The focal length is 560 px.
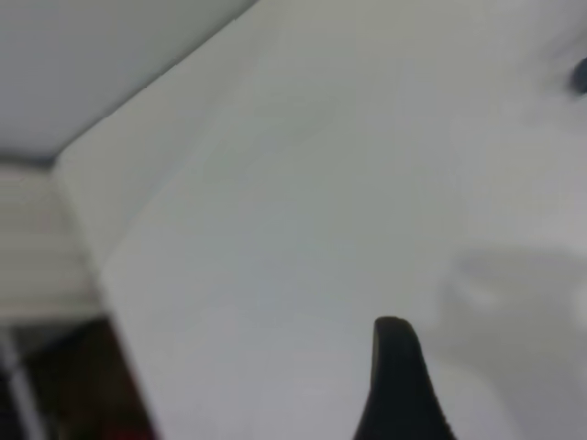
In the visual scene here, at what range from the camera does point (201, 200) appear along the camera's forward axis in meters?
0.625

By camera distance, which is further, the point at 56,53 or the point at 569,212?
the point at 56,53

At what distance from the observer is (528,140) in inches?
19.37

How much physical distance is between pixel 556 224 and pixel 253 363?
32.2 centimetres

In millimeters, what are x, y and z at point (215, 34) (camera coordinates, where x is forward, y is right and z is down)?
(634, -94, -216)

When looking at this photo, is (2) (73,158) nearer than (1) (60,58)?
No

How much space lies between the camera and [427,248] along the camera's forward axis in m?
0.523

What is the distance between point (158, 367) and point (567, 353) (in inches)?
16.55

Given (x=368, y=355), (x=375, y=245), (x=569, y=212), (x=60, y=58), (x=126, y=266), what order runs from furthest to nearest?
(x=126, y=266) > (x=60, y=58) > (x=375, y=245) > (x=569, y=212) > (x=368, y=355)

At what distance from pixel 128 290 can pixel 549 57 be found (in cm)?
50.0

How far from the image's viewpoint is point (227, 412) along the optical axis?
1.971 ft

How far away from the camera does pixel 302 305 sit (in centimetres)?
57.0

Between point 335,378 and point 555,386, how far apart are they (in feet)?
0.642

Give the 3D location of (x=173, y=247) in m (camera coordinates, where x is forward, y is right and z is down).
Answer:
(0.636, -0.143, 0.023)

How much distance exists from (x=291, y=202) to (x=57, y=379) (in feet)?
4.874

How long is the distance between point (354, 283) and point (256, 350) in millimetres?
130

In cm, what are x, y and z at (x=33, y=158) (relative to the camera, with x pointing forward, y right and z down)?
(72.6, -34.1, -8.8)

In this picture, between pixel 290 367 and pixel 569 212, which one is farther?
pixel 290 367

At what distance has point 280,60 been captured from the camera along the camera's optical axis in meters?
0.595

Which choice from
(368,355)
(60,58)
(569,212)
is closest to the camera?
(368,355)

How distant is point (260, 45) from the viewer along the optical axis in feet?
1.987

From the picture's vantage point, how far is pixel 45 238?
2.309 ft

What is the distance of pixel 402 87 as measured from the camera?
540 millimetres
